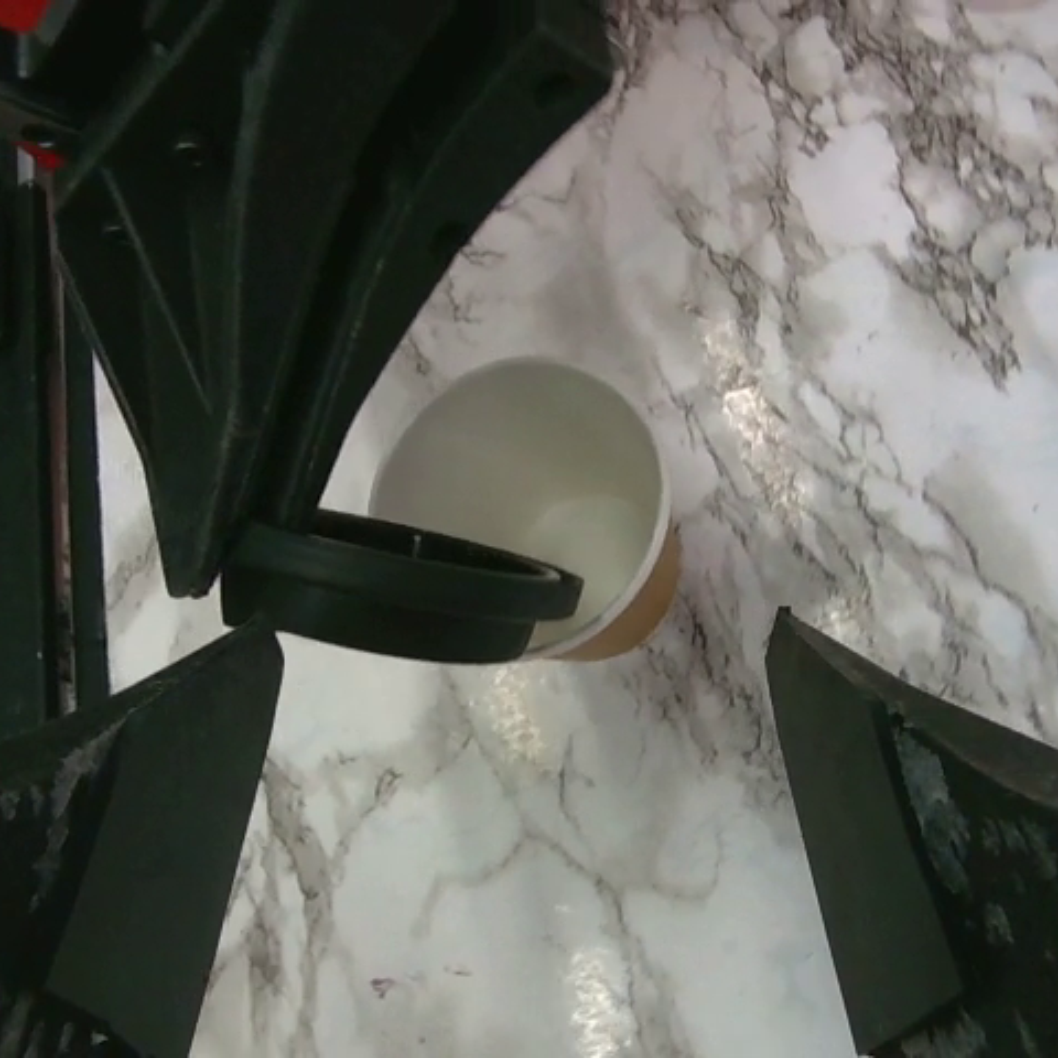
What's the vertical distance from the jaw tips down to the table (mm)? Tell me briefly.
I'd estimate 164 mm.

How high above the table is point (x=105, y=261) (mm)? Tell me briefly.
It's 188 mm up.

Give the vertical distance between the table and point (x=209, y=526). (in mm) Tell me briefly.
Its height is 178 mm.

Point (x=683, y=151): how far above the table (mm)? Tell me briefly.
It's 0 mm up.

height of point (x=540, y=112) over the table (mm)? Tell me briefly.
Its height is 191 mm.

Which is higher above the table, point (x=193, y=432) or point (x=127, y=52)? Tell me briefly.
Point (x=127, y=52) is higher.

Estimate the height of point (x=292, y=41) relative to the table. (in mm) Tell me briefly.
Its height is 224 mm.

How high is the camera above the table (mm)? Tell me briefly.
The camera is at 305 mm.

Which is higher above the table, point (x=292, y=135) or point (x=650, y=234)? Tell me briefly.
Point (x=292, y=135) is higher.

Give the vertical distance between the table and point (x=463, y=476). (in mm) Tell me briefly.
It's 66 mm up.

